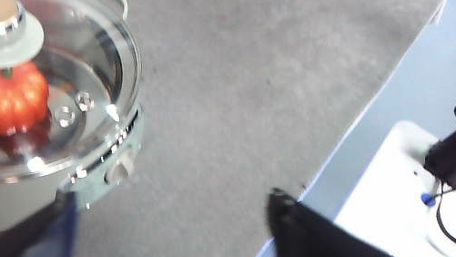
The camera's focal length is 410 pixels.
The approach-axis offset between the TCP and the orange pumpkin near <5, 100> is 247 mm.
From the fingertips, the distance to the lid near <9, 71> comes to 295 mm.
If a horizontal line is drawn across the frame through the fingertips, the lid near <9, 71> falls above it.
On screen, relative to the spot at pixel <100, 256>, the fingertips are higher.
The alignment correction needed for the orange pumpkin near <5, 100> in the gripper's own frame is 153 mm left and 45 mm down.
